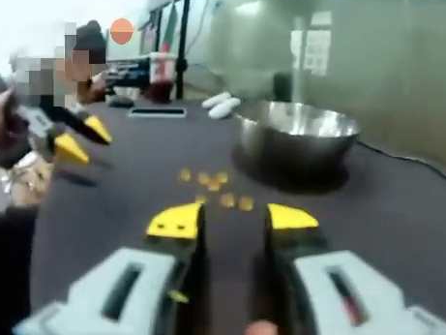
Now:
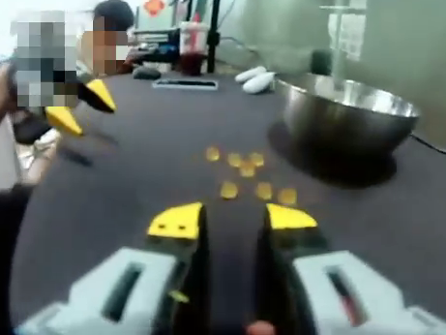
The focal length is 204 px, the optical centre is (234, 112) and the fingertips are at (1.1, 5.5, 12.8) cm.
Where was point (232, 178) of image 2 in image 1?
[202, 192]
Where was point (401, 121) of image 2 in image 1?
[340, 141]
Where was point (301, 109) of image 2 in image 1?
[254, 137]
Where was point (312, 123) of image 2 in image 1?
[263, 148]
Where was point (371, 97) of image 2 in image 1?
[318, 119]
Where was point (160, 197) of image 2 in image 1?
[145, 212]
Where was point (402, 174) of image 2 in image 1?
[355, 180]
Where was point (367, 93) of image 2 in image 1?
[315, 116]
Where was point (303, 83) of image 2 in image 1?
[257, 112]
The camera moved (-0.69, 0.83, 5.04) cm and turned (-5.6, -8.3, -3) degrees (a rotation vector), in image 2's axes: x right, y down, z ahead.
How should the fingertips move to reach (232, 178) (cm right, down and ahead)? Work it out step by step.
Match in image 1: (202, 192)
Lens distortion: too large to triangulate
Estimated depth ≈ 19.1 cm
Right of the camera ≈ -0.2 cm
Down from the camera ≈ 6.4 cm
From the fingertips = (right, down, depth) - fingertips = (-0.2, 6.4, 19.1) - (1.1, 5.5, 12.8) = (-1.3, 0.9, 6.3) cm
Would closing now pinch that exact spot? no
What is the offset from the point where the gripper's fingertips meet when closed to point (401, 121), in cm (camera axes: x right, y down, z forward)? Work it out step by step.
Match in image 1: (340, 141)
Lens distortion: too large to triangulate
Estimated depth ≈ 13.9 cm
Right of the camera ≈ 15.0 cm
Down from the camera ≈ 0.8 cm
From the fingertips = (right, down, depth) - fingertips = (15.0, 0.8, 13.9) - (1.1, 5.5, 12.8) = (13.9, -4.7, 1.1) cm
Would closing now pinch that exact spot? no
